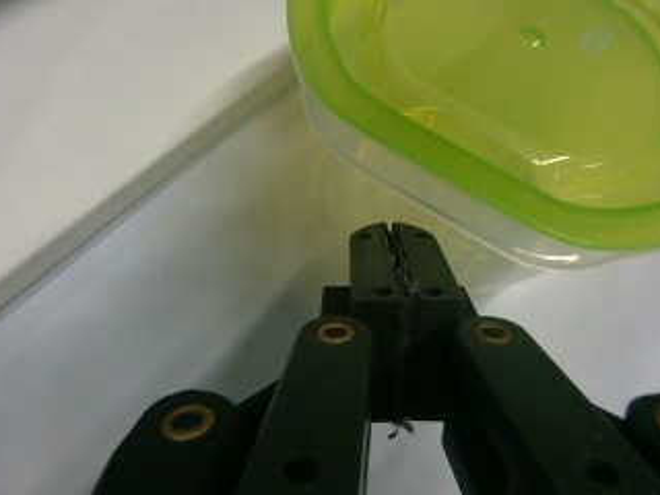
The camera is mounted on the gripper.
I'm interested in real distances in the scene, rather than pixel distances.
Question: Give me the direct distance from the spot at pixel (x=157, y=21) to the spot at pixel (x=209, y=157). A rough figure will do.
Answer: Roughly 2 inches.

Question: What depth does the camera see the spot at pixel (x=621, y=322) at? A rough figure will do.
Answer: Roughly 5 inches.

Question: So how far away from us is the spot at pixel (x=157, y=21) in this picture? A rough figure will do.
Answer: Roughly 6 inches.

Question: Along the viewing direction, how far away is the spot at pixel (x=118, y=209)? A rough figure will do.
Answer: Roughly 5 inches.

